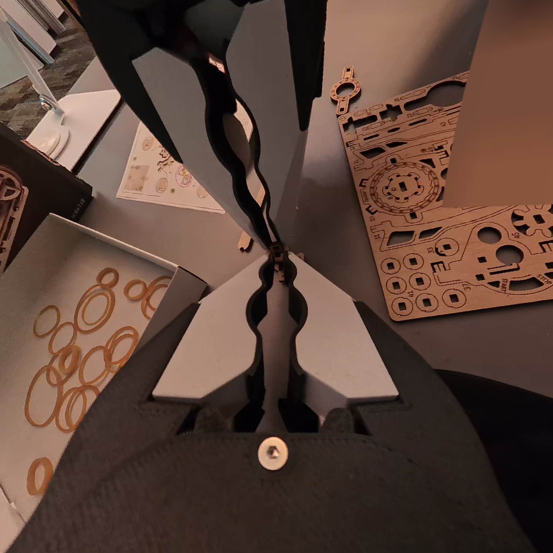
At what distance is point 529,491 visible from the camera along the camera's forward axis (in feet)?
0.277

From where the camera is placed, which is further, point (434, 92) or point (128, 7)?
point (434, 92)

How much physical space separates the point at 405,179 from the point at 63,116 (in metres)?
0.479

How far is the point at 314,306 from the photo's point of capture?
0.093 m

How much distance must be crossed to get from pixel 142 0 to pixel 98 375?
8.28 inches

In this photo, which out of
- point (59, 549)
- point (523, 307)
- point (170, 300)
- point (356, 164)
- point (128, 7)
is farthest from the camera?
point (356, 164)

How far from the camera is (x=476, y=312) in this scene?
0.124 metres

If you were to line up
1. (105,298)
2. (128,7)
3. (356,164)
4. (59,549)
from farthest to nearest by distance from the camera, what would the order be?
(105,298)
(356,164)
(128,7)
(59,549)

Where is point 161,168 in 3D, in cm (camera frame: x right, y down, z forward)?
(-11.0, -10.3, 24.5)

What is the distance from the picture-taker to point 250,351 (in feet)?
0.251

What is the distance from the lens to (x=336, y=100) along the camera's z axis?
20.8 centimetres

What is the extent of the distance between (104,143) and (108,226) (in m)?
0.141

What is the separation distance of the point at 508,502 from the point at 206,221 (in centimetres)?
22.3

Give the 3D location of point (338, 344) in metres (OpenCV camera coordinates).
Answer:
(0.019, 0.021, 0.078)

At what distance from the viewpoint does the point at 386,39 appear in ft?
0.720

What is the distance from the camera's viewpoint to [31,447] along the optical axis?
181mm

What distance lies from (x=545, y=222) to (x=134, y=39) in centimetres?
20.4

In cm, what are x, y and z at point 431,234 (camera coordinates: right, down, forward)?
(9.0, -2.4, 14.5)

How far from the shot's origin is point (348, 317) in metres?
0.088

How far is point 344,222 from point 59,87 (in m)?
3.762

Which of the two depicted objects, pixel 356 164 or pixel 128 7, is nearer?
pixel 128 7

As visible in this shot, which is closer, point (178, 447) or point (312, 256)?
point (178, 447)

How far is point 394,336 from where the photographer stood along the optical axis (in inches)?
3.18
